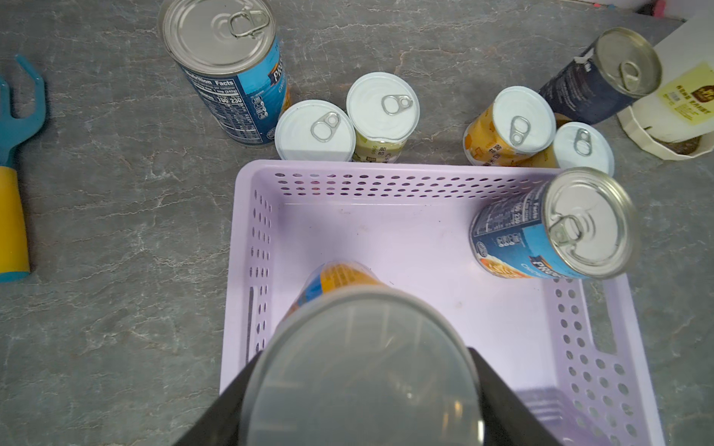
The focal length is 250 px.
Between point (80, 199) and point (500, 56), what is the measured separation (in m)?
0.539

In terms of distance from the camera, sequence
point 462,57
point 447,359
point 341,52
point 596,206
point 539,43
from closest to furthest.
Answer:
point 447,359 < point 596,206 < point 341,52 < point 462,57 < point 539,43

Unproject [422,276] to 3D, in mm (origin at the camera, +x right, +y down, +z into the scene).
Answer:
(74, 56, 287)

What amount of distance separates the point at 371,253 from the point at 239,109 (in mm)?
184

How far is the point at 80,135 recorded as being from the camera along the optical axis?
0.898 feet

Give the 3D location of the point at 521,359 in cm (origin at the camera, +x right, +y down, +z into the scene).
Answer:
(18.4, 14.3, 28.5)

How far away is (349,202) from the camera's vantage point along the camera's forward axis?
11.40 inches

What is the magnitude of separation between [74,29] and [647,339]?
765 millimetres

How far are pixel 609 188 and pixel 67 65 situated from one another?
556 millimetres

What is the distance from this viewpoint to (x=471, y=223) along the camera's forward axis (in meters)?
0.304

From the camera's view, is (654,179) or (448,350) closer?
(448,350)

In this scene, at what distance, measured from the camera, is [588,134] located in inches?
11.06

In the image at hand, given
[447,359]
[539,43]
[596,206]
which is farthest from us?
[539,43]

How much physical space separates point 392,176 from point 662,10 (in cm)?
61.6

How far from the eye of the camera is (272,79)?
0.220m

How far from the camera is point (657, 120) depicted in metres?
0.347

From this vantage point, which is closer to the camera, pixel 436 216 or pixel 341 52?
pixel 436 216

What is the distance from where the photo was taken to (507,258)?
0.247 metres

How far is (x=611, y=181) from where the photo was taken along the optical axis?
0.208m

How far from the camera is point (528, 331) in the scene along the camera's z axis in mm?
291

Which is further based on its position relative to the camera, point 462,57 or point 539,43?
point 539,43

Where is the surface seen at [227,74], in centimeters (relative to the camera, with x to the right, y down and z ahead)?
(-9.7, -10.4, 19.0)

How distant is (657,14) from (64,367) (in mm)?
929
